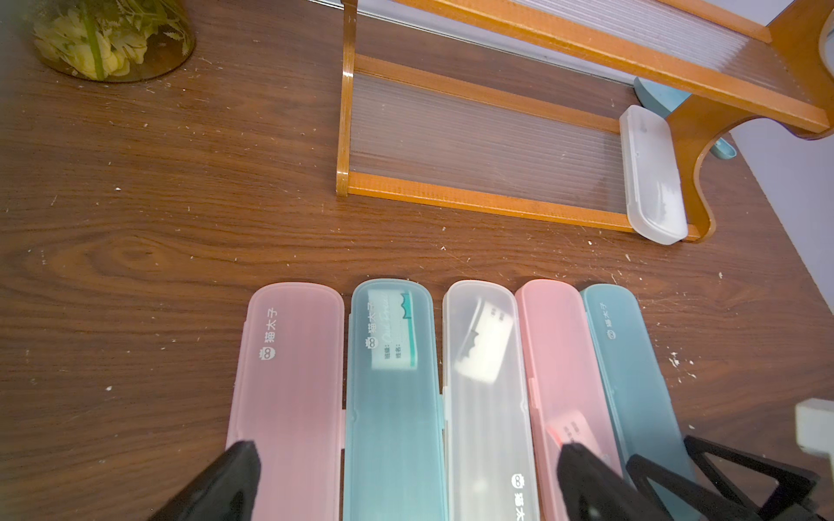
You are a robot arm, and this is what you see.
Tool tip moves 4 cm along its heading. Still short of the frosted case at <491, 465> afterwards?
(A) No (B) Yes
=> B
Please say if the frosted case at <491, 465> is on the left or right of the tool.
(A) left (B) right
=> B
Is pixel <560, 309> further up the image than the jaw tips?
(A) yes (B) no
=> A
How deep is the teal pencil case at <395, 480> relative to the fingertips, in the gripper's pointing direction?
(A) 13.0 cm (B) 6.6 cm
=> B
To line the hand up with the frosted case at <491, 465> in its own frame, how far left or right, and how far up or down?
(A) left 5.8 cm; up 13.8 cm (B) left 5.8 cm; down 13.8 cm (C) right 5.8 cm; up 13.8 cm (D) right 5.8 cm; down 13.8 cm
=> D
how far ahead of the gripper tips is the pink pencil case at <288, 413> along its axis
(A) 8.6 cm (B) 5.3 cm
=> A
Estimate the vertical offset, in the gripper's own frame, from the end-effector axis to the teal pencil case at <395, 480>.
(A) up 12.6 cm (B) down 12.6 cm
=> B
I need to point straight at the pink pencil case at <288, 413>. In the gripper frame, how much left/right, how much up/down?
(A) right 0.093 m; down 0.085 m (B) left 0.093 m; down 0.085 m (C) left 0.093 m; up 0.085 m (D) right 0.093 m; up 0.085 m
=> B
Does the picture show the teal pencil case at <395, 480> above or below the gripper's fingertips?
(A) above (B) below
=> B
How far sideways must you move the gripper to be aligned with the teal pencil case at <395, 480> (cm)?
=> Left 1.6 cm
